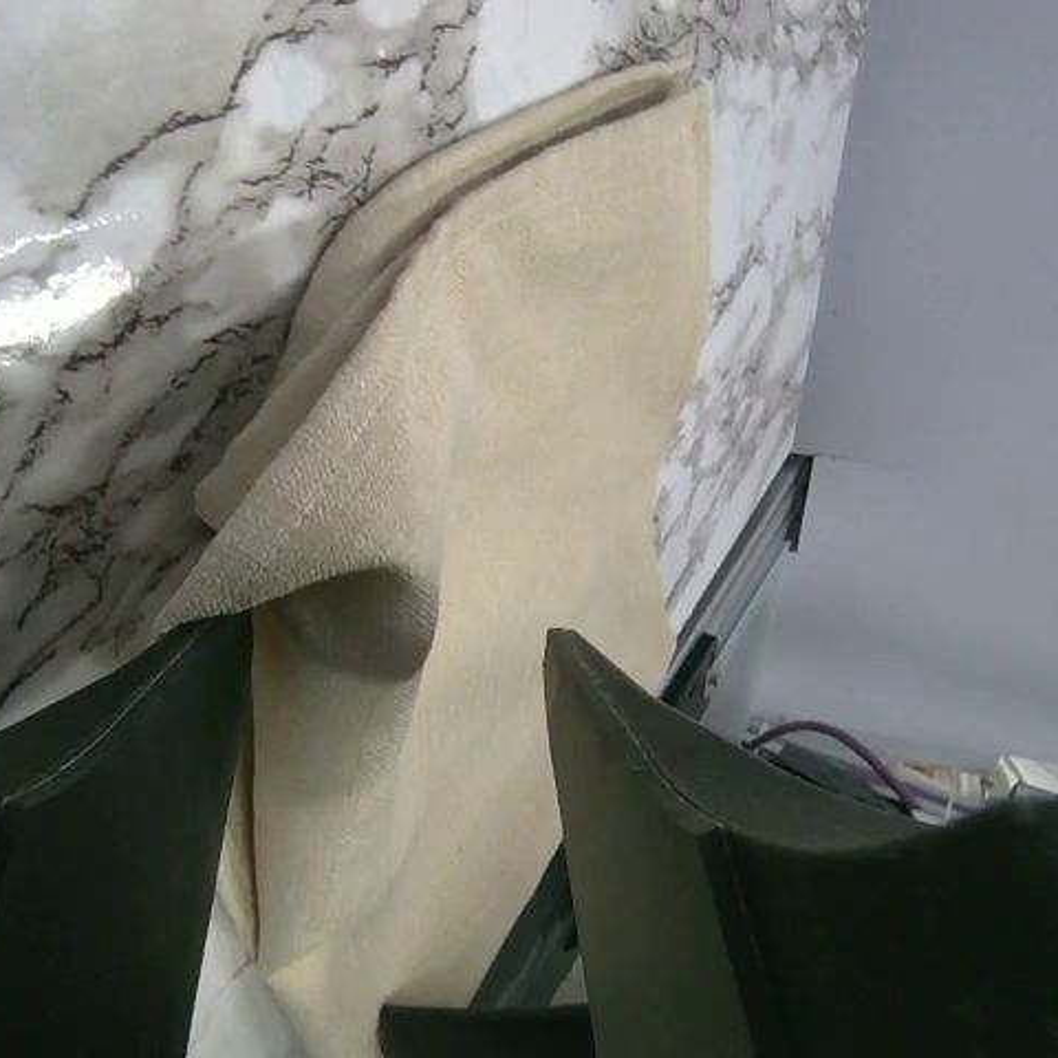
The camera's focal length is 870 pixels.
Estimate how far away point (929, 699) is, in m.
0.76
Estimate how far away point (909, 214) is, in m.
0.54
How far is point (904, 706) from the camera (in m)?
0.77
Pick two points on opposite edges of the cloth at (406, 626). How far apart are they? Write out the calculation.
Real size ≈ 27.3 cm
Edges: (245, 931), (689, 91)
Size in pixels = sqrt((689 - 245)^2 + (931 - 91)^2) = 950 px
